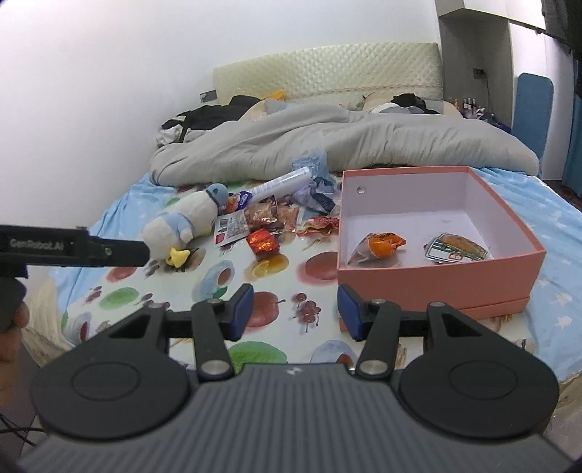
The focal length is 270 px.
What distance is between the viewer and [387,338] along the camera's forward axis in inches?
2.72

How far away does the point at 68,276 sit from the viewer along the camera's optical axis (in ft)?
1.858

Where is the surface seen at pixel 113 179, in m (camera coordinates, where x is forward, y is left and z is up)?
(1.526, 1.247, 0.314)

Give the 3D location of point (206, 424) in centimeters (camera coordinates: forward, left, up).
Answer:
(3.8, 1.7, -3.7)

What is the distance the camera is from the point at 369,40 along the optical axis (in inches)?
66.02

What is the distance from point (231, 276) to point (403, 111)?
3.945 feet

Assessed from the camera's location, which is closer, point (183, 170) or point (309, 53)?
point (183, 170)

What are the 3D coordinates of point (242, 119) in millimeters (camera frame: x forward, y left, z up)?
(1376, 291, 575)

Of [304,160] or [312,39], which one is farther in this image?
[312,39]

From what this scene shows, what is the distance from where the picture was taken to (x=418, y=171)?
1.841 feet

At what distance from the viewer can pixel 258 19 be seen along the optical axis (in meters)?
1.708

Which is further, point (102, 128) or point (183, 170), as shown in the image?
point (102, 128)

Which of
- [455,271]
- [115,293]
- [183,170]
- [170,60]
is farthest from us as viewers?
[170,60]

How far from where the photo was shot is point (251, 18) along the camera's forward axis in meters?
1.709

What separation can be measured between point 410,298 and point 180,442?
13.24 inches

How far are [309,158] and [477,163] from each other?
1.886 ft

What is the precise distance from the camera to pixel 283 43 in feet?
5.915

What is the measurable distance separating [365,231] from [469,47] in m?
2.041

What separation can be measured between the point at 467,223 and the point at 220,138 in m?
0.878

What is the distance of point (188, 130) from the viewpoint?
5.210ft

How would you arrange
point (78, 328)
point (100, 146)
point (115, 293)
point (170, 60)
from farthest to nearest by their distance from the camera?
point (170, 60) → point (100, 146) → point (115, 293) → point (78, 328)

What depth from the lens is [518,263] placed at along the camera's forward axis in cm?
26.3

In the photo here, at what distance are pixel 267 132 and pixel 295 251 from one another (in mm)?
568
